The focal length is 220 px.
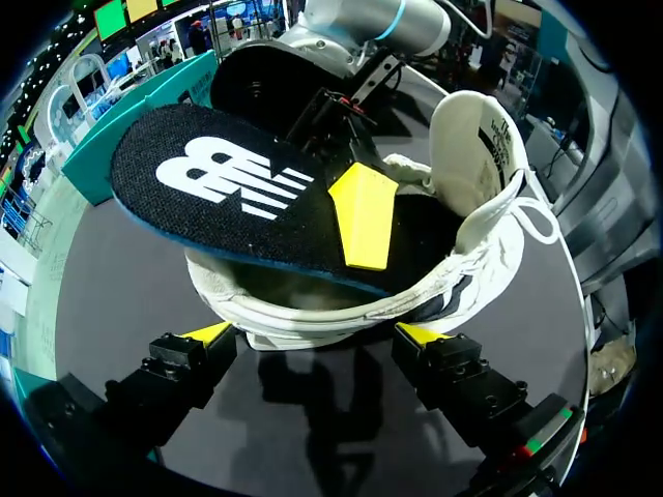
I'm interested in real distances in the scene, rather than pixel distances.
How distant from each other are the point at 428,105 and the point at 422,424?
551 mm

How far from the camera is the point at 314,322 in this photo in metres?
0.09

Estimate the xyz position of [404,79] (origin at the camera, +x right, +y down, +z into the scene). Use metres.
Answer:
(0.230, -0.488, 0.463)

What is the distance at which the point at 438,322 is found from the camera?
0.15 metres

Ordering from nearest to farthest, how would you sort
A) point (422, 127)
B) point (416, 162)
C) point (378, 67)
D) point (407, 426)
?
point (378, 67), point (407, 426), point (416, 162), point (422, 127)

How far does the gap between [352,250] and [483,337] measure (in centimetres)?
18.5

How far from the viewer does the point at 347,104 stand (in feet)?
0.34

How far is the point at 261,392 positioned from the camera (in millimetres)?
149

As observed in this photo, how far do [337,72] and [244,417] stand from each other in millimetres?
269

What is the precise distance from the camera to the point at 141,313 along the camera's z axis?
0.18 m

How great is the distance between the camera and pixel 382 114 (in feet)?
1.11

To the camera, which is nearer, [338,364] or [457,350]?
[457,350]

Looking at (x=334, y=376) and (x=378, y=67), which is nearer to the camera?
(x=378, y=67)

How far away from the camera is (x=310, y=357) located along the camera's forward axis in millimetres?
164

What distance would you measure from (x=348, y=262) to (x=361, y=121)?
0.08 m

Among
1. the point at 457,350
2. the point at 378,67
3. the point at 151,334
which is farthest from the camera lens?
the point at 151,334

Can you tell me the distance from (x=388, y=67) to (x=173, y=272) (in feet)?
0.88

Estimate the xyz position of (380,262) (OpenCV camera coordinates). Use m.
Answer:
(0.023, 0.006, 0.087)

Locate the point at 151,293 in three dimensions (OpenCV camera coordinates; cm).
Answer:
(-19.9, 5.2, 19.0)

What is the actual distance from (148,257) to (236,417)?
0.21 meters

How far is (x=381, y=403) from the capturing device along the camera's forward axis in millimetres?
142

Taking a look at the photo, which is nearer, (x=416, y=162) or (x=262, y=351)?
(x=262, y=351)

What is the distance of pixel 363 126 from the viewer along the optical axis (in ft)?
0.33
